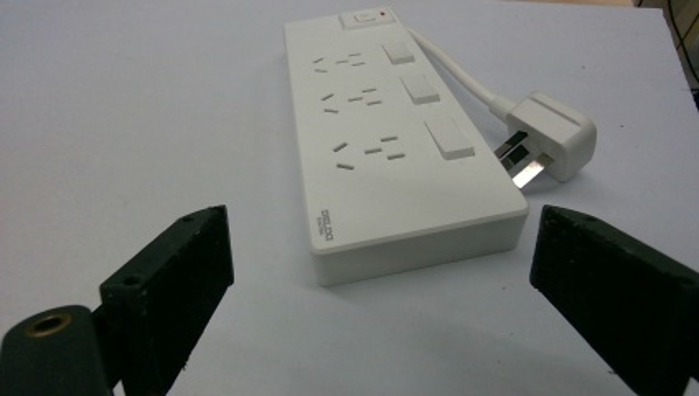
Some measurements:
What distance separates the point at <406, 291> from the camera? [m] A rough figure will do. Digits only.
0.14
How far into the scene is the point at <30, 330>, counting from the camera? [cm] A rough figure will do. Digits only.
5
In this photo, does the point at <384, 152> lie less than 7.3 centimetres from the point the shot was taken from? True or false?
False.
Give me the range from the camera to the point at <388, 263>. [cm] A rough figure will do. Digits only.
14
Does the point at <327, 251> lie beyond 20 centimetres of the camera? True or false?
False.
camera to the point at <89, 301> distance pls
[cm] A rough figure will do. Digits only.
15
